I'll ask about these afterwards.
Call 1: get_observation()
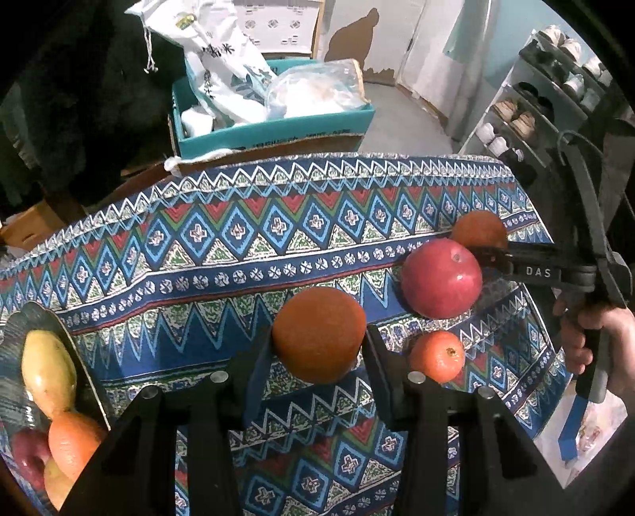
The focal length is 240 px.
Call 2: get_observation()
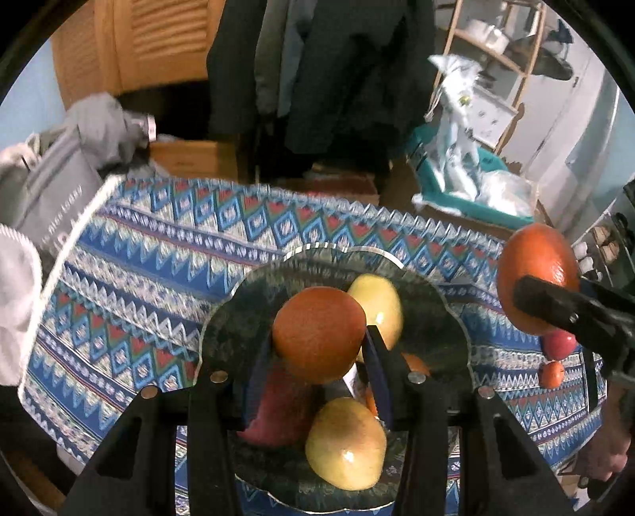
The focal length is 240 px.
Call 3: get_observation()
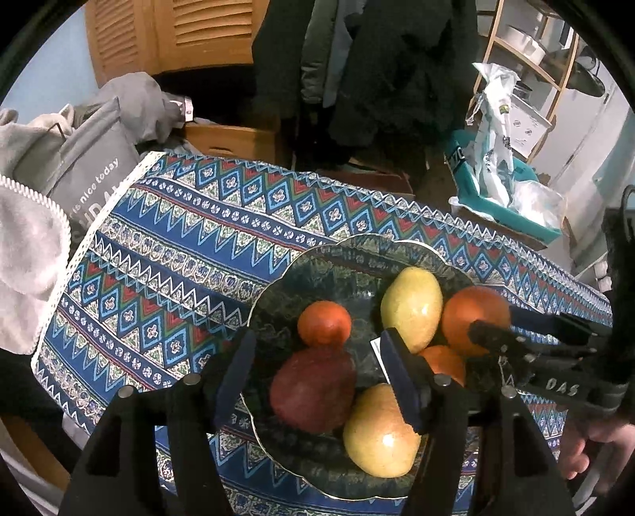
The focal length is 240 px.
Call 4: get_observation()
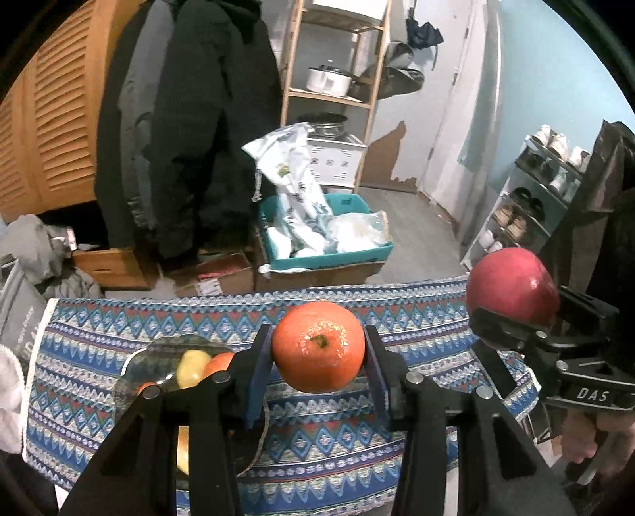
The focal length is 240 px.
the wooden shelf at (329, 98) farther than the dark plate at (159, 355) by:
31 centimetres
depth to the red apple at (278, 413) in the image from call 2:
15 centimetres
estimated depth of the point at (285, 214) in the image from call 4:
62 centimetres
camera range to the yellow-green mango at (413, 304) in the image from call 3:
20 centimetres
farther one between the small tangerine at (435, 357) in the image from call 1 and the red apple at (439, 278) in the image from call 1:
The red apple
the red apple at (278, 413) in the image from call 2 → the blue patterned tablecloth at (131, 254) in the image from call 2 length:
25 centimetres
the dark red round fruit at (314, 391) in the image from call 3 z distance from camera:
15 centimetres
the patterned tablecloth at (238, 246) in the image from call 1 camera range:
19 centimetres
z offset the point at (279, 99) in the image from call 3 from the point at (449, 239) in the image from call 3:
14 centimetres
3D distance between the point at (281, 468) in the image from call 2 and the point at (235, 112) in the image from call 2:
58 centimetres
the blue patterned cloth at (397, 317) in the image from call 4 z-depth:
48 centimetres
